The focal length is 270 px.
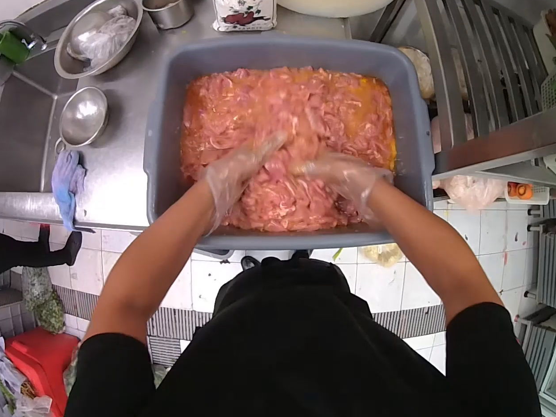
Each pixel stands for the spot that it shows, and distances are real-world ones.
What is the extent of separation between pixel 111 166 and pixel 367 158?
605mm

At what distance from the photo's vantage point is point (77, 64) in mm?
556

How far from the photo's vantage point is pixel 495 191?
0.60 m

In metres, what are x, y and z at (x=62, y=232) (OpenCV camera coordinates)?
(-1.407, 0.169, 1.372)

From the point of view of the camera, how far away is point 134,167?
59.1 cm

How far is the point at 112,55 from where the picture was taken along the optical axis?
0.51 metres

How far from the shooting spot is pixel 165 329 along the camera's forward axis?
1425 mm

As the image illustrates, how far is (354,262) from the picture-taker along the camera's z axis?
4.744 feet

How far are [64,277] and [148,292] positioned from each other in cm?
172.5

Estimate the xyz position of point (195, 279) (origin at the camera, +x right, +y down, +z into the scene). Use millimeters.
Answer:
(-450, 391, 1420)

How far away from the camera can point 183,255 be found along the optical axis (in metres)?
0.36

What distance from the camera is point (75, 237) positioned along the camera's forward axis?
137.8cm

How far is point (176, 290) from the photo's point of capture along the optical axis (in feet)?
4.69

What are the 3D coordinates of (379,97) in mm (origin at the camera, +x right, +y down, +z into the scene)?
(219, -236, 524)

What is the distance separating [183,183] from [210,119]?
13.8 cm

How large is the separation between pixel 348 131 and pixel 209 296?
1.19 meters

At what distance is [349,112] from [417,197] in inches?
8.59
